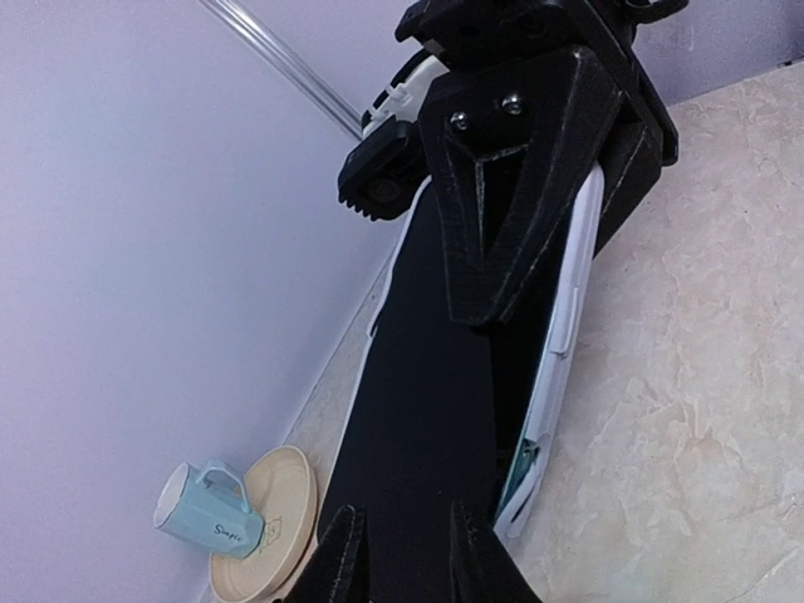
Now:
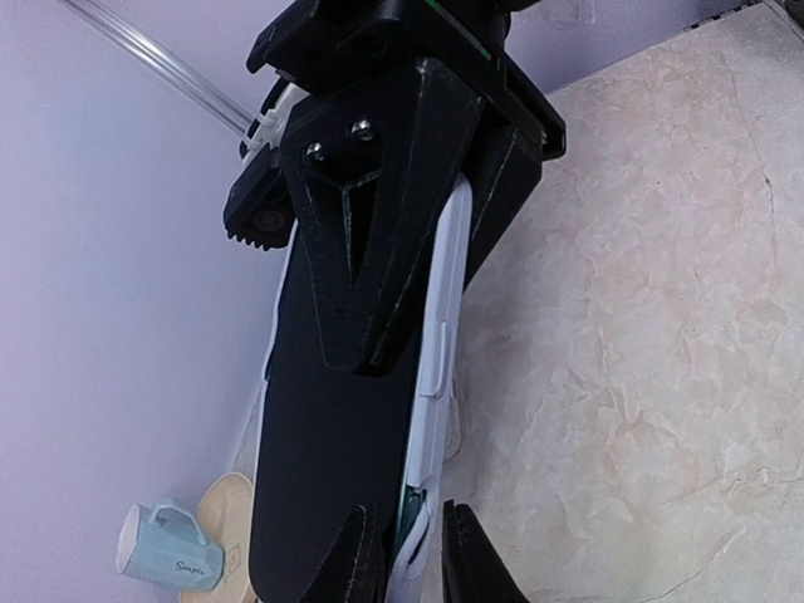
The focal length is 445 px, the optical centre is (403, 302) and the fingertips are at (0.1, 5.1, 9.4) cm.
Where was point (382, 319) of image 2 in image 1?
[517, 278]
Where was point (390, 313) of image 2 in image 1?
[524, 273]
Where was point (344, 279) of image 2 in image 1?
[476, 241]
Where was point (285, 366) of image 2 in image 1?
[393, 322]
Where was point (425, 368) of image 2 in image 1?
[556, 326]
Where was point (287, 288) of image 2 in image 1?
[404, 250]
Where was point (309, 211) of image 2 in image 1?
[448, 174]
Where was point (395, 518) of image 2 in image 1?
[506, 473]
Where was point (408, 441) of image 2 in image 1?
[532, 394]
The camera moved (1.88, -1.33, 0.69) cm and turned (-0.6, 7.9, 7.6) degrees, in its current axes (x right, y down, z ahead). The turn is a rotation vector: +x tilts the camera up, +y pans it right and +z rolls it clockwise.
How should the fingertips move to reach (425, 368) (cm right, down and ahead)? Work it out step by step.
In image 1: (556, 326)
Lens distortion: too large to triangulate
Estimated depth ≈ 10.0 cm
Right of the camera = (x − centre x) × depth / focal length = (425 − 403) × 10.0 / 445 = 0.5 cm
Down from the camera = (y − centre y) × depth / focal length = (368 − 302) × 10.0 / 445 = 1.5 cm
From the fingertips = (right, down, depth) − fingertips = (0.5, 1.5, 10.0) − (0.1, 5.1, 9.4) = (0.4, -3.6, 0.6) cm
Between the fingers? no
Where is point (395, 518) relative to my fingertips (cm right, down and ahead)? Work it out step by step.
In image 1: (506, 473)
Lens distortion: too large to triangulate
Estimated depth ≈ 9.5 cm
Right of the camera ≈ -0.2 cm
Down from the camera ≈ 5.0 cm
From the fingertips = (right, down, depth) − fingertips = (-0.2, 5.0, 9.5) − (0.1, 5.1, 9.4) = (-0.3, -0.1, 0.1) cm
Between the fingers? yes
